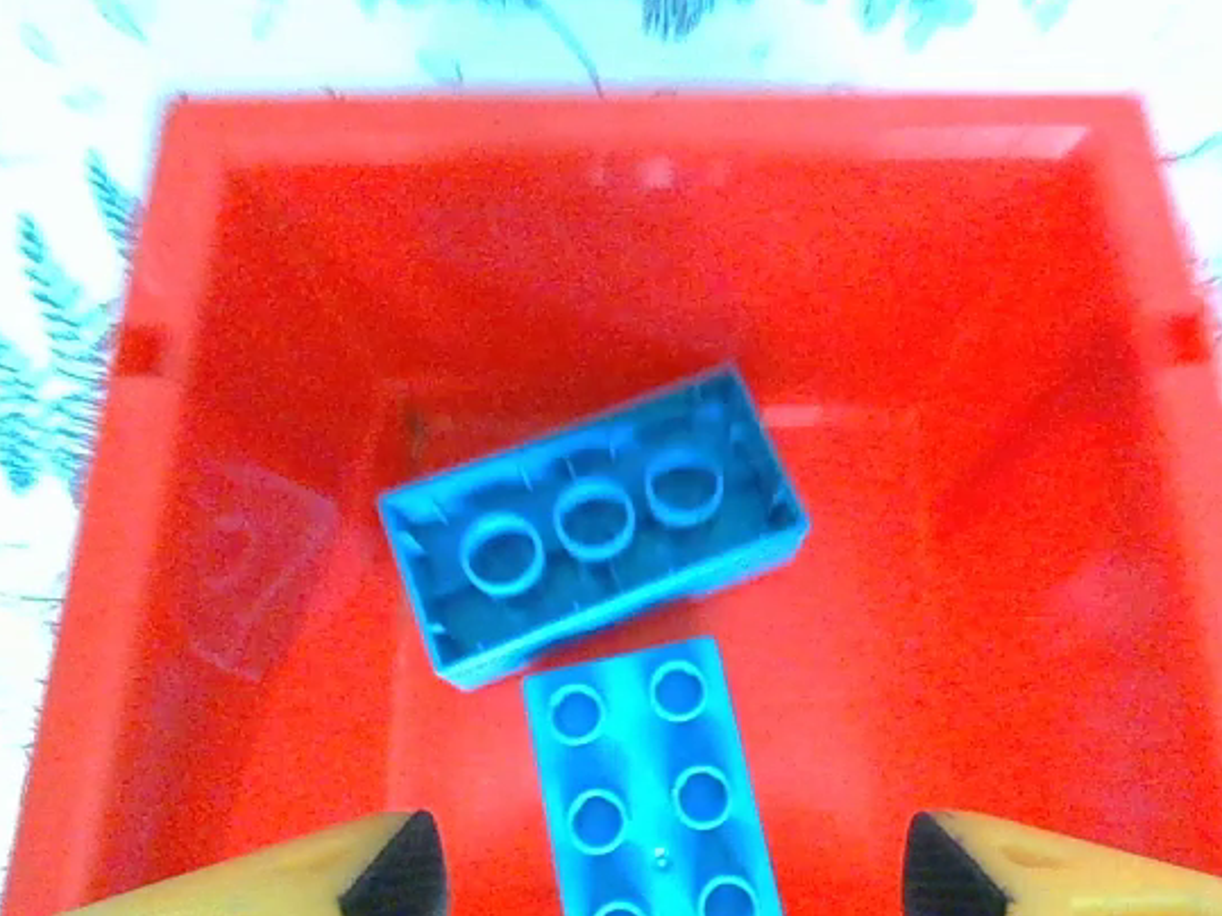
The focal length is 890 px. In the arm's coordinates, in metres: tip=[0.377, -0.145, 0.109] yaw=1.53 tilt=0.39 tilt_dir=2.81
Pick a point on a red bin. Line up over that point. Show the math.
Red bin: at (132, 554)
Where the gripper would land: (642, 742)
Gap right in the image ≈ -0.060 m
Gap up in the image ≈ 0.033 m
Image right, in the arm's axes = (cos(yaw), sin(yaw)) = (cos(1.53), sin(1.53)) = (0.041, 0.999)
Image up, in the arm's axes = (-sin(yaw), cos(yaw)) = (-0.999, 0.041)
Move = gap right · image right + gap up · image up = -0.060 · (0.041, 0.999) + 0.033 · (-0.999, 0.041) = (-0.035, -0.059) m
Target = tip + move = (0.377, -0.145) + (-0.035, -0.059) = (0.342, -0.204) m
Length of the move = √((-0.035)² + (-0.059)²) = 0.069 m
Lined up before the move (within 0.02 m)? 0.069 ≥ 0.02, so no
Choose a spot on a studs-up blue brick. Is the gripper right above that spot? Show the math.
Studs-up blue brick: at (663, 858)
Where the gripper would land: (642, 742)
Gap right in the image ≈ 0.002 m
Gap up in the image ≈ -0.015 m
Image right, in the arm's axes = (cos(yaw), sin(yaw)) = (cos(1.53), sin(1.53)) = (0.041, 0.999)
Image up, in the arm's axes = (-sin(yaw), cos(yaw)) = (-0.999, 0.041)
Move = gap right · image right + gap up · image up = 0.002 · (0.041, 0.999) + (-0.015) · (-0.999, 0.041) = (0.015, 0.001) m
Target = tip + move = (0.377, -0.145) + (0.015, 0.001) = (0.392, -0.144) m
Length of the move = √(0.015² + 0.001²) = 0.015 m
Lined up (within 0.02 m)? 0.015 < 0.02, so yes
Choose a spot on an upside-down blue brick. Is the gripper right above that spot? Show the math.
Upside-down blue brick: at (595, 540)
Where the gripper would land: (642, 742)
Gap right in the image ≈ -0.006 m
Gap up in the image ≈ 0.030 m
Image right, in the arm's axes = (cos(yaw), sin(yaw)) = (cos(1.53), sin(1.53)) = (0.041, 0.999)
Image up, in the arm's axes = (-sin(yaw), cos(yaw)) = (-0.999, 0.041)
Move = gap right · image right + gap up · image up = -0.006 · (0.041, 0.999) + 0.030 · (-0.999, 0.041) = (-0.030, -0.005) m
Target = tip + move = (0.377, -0.145) + (-0.030, -0.005) = (0.347, -0.150) m
Length of the move = √((-0.030)² + (-0.005)²) = 0.030 m
Lined up (within 0.02 m)? 0.030 ≥ 0.02, so no
